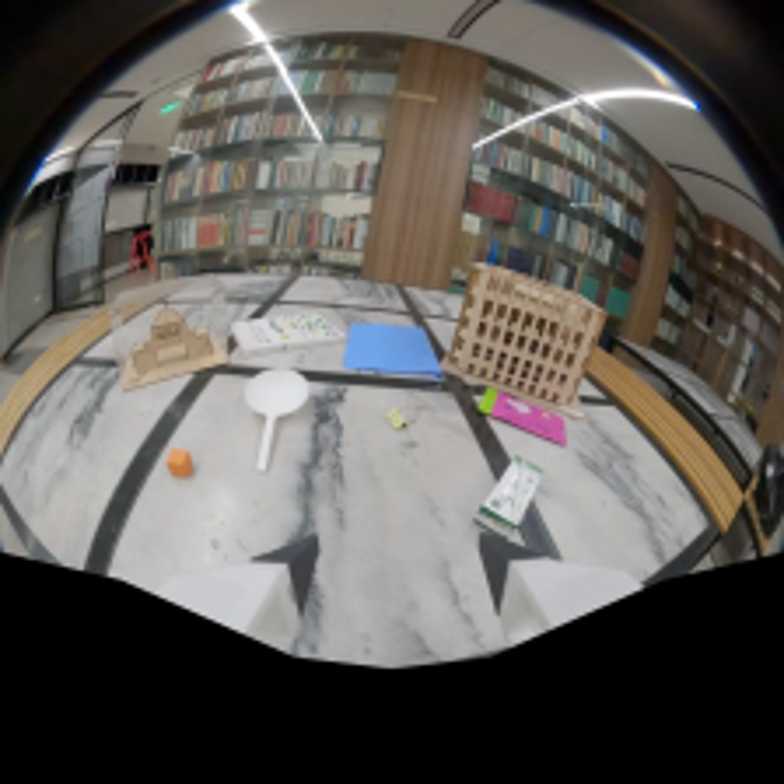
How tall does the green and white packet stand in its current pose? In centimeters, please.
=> 4.1 centimetres.
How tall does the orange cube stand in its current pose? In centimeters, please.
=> 2.8 centimetres.
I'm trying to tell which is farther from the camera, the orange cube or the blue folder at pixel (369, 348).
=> The blue folder.
